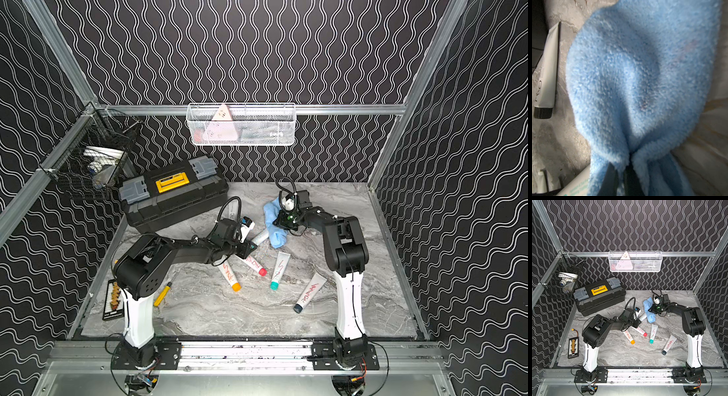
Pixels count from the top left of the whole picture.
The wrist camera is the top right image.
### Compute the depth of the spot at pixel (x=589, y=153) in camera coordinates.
13.8 centimetres

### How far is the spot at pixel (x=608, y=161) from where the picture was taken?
7.7 centimetres

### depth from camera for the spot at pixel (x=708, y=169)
7.1 centimetres

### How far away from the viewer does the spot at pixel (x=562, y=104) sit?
17.4 centimetres

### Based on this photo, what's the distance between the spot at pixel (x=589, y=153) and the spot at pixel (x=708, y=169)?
12.4 centimetres

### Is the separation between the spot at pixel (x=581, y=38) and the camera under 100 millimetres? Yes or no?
Yes

